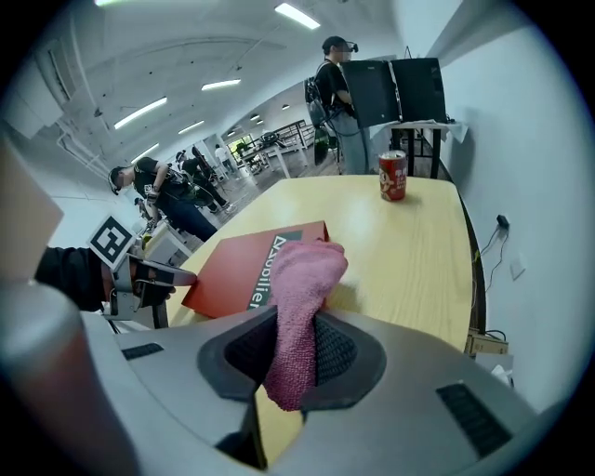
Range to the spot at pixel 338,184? From where the picture was taken, the spot at pixel 338,184 is about 37.4 centimetres away.
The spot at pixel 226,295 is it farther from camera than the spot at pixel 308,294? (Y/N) Y.
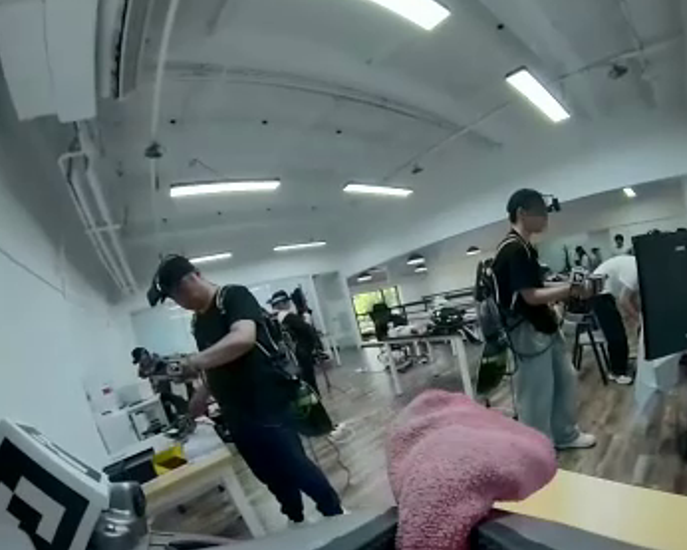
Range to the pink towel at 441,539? From where the picture was taken, the pink towel at 441,539 is about 5.8 centimetres away.
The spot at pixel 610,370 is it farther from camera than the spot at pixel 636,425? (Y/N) Y.
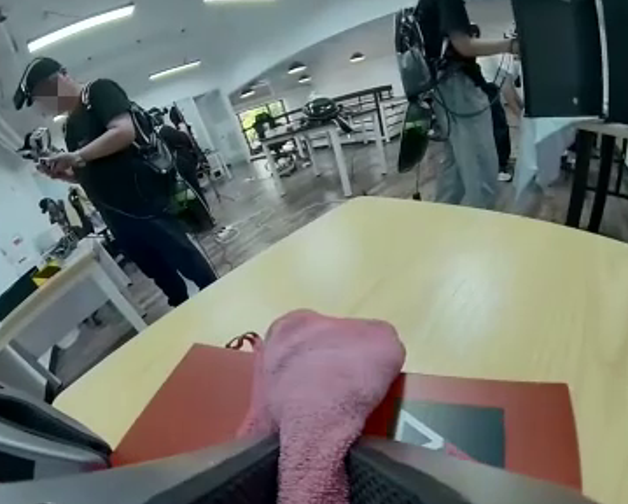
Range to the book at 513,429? From where the picture was taken, the book at 513,429 is about 8.0 centimetres away.
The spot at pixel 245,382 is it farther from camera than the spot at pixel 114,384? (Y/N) N.
